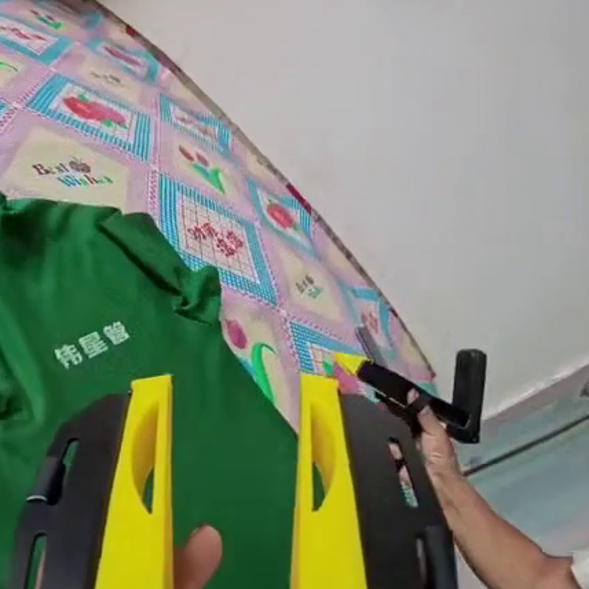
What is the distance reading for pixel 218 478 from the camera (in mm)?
355

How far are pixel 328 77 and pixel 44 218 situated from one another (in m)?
0.961

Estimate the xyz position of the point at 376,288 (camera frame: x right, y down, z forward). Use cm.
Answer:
(25.7, -2.4, 122.7)

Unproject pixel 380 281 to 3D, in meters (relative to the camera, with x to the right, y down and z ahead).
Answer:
(0.267, -0.045, 1.211)

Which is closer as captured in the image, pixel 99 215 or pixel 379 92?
pixel 99 215

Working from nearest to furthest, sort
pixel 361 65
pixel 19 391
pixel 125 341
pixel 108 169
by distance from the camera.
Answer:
pixel 19 391 → pixel 125 341 → pixel 108 169 → pixel 361 65

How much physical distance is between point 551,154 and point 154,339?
3.816ft

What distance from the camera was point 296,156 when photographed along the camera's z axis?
1.159 meters

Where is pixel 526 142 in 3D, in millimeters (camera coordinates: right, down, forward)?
(661, -458, 991)

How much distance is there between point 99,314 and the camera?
362 millimetres

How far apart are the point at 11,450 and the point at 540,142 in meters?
1.314

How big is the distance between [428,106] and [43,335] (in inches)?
43.71

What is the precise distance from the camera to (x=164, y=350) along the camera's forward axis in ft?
1.324

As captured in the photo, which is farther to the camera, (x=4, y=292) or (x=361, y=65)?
(x=361, y=65)

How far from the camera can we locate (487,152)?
1029 mm

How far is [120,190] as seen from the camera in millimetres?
542

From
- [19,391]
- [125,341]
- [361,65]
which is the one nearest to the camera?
[19,391]

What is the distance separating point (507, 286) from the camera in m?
1.115

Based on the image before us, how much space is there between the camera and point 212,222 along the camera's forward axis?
697 mm

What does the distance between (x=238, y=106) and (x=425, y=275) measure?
0.759 m

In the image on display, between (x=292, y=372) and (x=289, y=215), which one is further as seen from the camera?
(x=289, y=215)

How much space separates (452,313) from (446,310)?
2.0 cm

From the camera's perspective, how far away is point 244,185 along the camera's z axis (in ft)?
3.026
